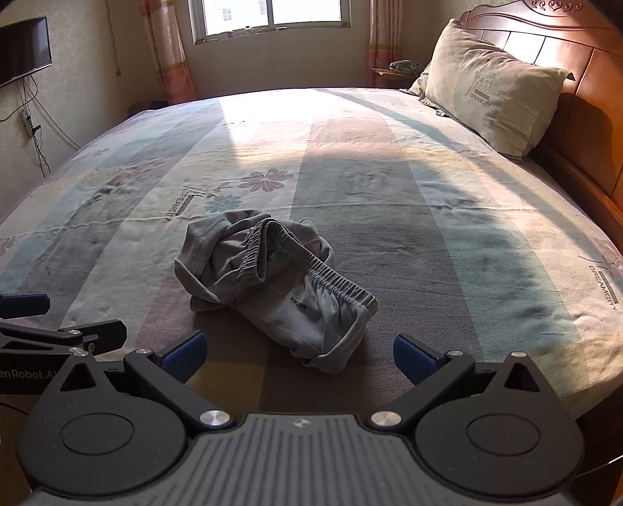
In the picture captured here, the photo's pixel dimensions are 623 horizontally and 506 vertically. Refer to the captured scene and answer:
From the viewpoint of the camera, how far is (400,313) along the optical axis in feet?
1.053

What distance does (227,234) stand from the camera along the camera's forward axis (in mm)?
350

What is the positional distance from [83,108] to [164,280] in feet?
7.548

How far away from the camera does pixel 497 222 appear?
0.436m

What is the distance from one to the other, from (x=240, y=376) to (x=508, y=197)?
611 mm

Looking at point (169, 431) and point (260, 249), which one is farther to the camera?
point (260, 249)

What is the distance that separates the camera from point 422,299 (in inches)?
13.07

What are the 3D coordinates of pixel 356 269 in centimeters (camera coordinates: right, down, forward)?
(6.9, 0.1, 37.5)

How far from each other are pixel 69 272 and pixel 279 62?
97.47 inches

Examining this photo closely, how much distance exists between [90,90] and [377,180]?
2481 mm

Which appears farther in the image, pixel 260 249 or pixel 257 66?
pixel 257 66

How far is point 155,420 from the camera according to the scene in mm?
52

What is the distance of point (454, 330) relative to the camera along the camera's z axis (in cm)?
29.7

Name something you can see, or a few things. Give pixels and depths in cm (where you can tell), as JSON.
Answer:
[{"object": "window", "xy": [269, 17]}, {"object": "small bedside stand", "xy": [391, 75], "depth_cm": 154.4}, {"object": "flat screen", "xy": [23, 51]}]

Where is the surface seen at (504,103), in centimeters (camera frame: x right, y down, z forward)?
(58.2, -47.8, 58.5)

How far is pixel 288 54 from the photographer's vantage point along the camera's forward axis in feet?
6.647

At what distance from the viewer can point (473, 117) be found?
739mm

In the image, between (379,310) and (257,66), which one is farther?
(257,66)
